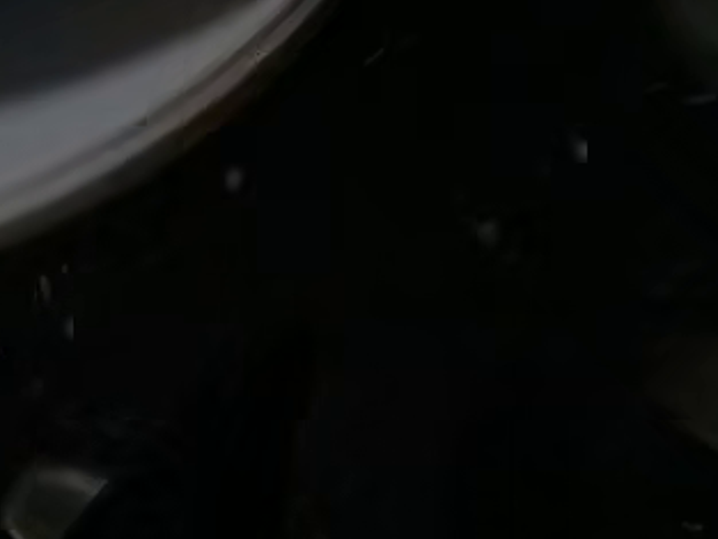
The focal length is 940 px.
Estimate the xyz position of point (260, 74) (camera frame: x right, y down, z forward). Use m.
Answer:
(-0.020, -0.041, 0.201)

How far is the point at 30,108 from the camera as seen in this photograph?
20.8 centimetres

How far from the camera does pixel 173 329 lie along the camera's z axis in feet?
0.601

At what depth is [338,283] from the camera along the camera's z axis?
18.1cm

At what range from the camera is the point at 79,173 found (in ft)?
0.658

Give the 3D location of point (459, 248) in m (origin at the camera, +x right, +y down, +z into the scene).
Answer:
(0.019, -0.004, 0.175)

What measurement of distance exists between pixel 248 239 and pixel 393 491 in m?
0.063

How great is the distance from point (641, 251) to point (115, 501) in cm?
11.0

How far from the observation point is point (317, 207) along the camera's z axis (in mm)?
189

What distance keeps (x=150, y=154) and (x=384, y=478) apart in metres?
0.088

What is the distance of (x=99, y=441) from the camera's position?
0.171 meters

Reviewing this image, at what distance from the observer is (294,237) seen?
0.188m

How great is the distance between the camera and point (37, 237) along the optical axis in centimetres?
20.2

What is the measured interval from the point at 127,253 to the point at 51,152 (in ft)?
0.092

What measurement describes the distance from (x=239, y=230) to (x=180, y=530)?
0.391ft

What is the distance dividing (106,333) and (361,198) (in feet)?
0.181

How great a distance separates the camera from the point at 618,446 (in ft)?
0.467

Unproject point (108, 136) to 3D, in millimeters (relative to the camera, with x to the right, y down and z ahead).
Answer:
(-51, -28, 200)
